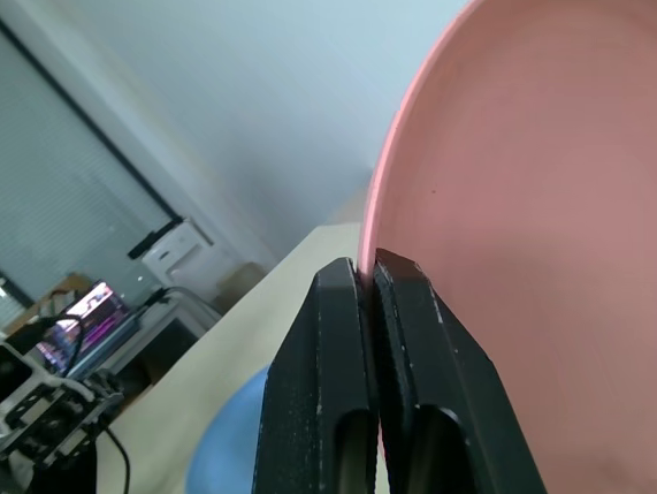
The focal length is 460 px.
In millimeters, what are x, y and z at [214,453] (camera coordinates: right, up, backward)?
(-119, -215, -471)

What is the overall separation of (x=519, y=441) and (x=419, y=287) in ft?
0.09

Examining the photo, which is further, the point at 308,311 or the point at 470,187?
the point at 470,187

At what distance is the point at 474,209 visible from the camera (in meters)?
0.12

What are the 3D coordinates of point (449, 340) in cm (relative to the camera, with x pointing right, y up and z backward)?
(1.8, -1.4, -6.8)

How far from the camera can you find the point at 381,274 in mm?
83

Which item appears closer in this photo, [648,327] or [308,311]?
[308,311]

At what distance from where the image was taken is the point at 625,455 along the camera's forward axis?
0.13 m

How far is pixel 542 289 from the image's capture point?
132 millimetres

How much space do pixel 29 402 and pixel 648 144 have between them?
39.6 cm

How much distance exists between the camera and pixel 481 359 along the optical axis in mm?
67

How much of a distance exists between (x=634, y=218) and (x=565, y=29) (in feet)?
0.21

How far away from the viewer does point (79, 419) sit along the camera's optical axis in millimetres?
343

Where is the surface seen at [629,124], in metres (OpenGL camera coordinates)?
(0.096, 0.039, -0.145)

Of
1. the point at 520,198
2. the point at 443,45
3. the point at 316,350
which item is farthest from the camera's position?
the point at 520,198

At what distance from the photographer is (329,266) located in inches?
3.33

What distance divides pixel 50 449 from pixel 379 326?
35.2 centimetres

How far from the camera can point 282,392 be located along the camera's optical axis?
0.209ft

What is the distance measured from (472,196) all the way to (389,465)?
0.08 m

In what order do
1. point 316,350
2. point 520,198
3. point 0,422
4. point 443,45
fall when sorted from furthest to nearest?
point 0,422 → point 520,198 → point 443,45 → point 316,350

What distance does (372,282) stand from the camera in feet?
0.28

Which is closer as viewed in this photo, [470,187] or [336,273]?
[336,273]
